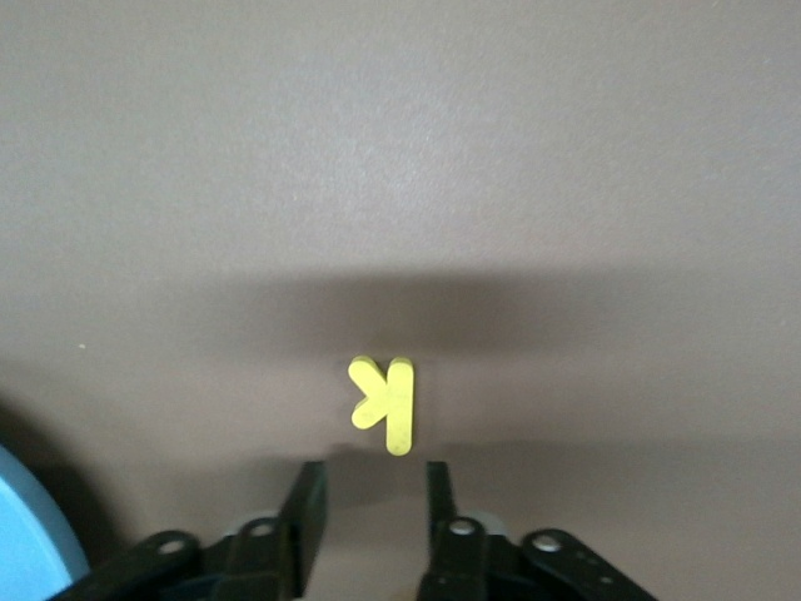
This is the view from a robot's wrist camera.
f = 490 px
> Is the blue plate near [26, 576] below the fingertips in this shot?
Yes
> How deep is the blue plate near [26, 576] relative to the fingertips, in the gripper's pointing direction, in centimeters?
Around 0.7 centimeters
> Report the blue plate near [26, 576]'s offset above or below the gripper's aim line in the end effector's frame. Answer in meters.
Down by 0.037 meters
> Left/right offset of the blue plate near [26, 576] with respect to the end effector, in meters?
Left by 0.126 meters
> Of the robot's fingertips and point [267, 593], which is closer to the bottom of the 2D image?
Point [267, 593]
